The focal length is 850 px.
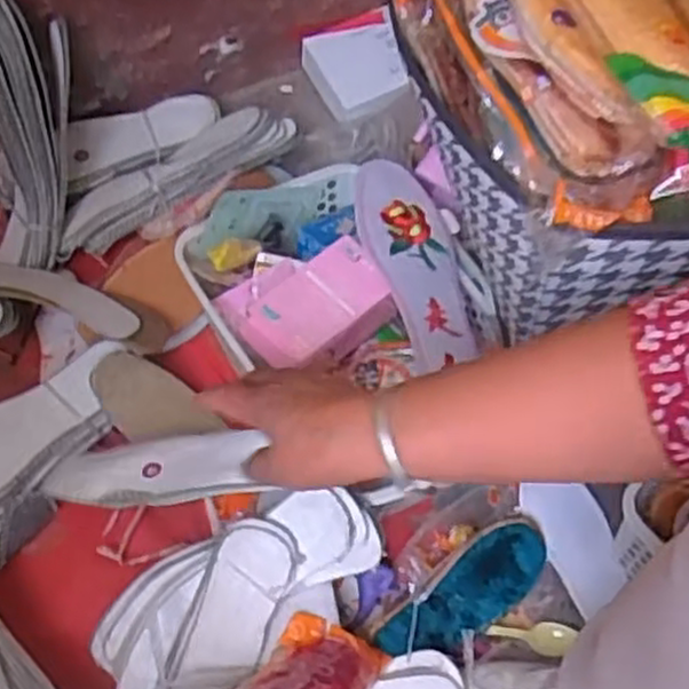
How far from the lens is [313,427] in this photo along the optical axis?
0.456m

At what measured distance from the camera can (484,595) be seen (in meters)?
0.647

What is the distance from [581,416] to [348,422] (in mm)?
115

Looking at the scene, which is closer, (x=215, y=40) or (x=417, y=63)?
(x=417, y=63)

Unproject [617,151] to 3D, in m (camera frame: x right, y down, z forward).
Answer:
(0.137, -0.097, 0.475)

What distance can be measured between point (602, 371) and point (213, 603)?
328 millimetres

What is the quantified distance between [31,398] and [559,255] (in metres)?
0.446

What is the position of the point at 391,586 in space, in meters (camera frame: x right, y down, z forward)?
(0.036, 0.187, 0.647)

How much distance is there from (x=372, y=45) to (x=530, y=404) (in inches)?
24.82

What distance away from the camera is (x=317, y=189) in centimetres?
77.2

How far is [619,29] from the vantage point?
464 millimetres

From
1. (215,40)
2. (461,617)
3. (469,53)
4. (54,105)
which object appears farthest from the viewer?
(215,40)

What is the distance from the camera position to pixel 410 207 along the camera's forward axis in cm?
73.2

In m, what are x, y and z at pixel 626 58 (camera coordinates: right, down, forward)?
(0.129, -0.132, 0.439)

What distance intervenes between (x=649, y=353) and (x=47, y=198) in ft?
1.878

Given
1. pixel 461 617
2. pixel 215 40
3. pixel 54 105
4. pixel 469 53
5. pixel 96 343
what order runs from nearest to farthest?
1. pixel 469 53
2. pixel 461 617
3. pixel 96 343
4. pixel 54 105
5. pixel 215 40

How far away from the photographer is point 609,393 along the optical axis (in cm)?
40.6

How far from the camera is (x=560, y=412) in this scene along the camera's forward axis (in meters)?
0.415

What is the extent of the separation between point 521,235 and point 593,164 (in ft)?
0.186

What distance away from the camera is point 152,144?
899mm

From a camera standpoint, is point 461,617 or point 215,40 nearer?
point 461,617

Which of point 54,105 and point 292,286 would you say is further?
point 54,105

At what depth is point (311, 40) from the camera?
943 millimetres
